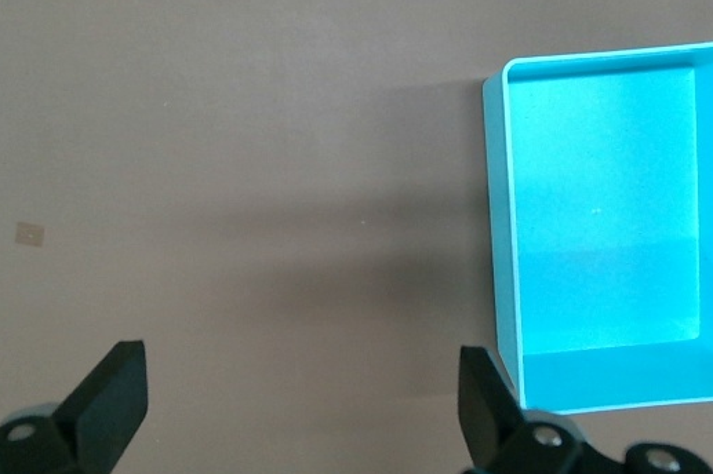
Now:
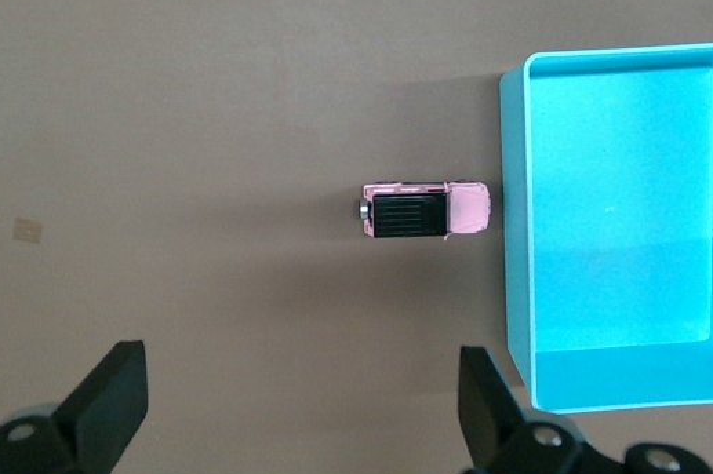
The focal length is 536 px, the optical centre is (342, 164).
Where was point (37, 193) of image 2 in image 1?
[39, 196]
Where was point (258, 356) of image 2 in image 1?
[256, 356]
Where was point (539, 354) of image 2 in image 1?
[527, 357]
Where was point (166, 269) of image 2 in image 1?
[165, 271]
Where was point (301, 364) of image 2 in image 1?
[298, 364]
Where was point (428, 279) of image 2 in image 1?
[423, 279]
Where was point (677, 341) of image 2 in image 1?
[666, 339]
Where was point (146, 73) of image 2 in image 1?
[147, 79]
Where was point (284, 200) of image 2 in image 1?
[282, 202]
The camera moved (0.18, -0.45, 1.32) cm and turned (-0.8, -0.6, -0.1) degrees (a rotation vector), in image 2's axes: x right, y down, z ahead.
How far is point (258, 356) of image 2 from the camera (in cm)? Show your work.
In image 1: (256, 356)
Lens distortion: small
With the camera's turn undone = (256, 356) rotated by (0.8, 0.6, 0.1) degrees = (262, 347)
Parallax in y = 347 − 356 = -9 px, too small to triangulate
Depth ≈ 57.1 cm
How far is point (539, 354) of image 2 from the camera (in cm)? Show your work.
In image 1: (527, 357)
Lens distortion: small
With the camera's turn undone = (527, 357) rotated by (0.8, 0.6, 0.1) degrees = (532, 350)
Parallax in x = 532 − 539 = -7 px, too small to triangulate
Depth ≈ 56.5 cm
